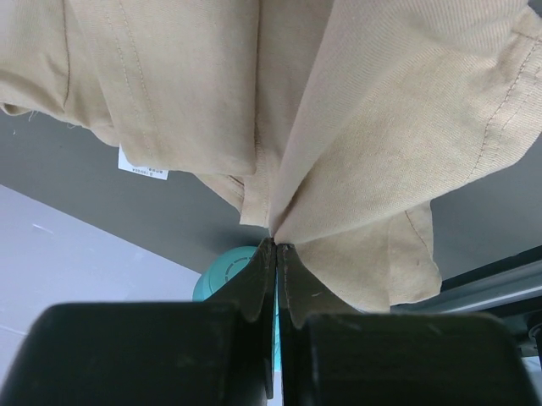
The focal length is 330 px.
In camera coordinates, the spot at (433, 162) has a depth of 6.1 inches.
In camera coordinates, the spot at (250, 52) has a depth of 5.5 inches.
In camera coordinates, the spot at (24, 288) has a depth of 14.4 inches.
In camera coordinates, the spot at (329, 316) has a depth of 1.3 inches.
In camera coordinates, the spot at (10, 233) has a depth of 15.1 inches.
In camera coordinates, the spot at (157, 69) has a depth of 6.0 inches.
